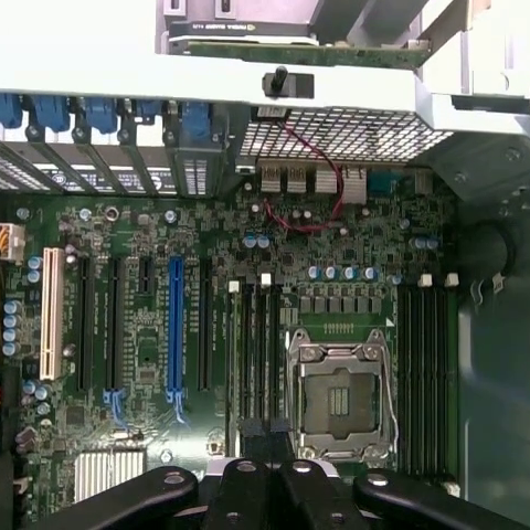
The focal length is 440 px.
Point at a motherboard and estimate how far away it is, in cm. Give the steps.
Pixel: (171, 322)
Endpoints: (6, 360), (412, 325)
Apparent size = sqrt((412 - 6)^2 + (360 - 325)^2) = 408 px
Actual size: about 28.5 cm
Distance = focal length * actual size / apparent size = 440 * 28.5 / 408 = 30.7 cm
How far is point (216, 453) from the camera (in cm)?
30.1
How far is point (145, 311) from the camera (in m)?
0.302
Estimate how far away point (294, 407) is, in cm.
30.6
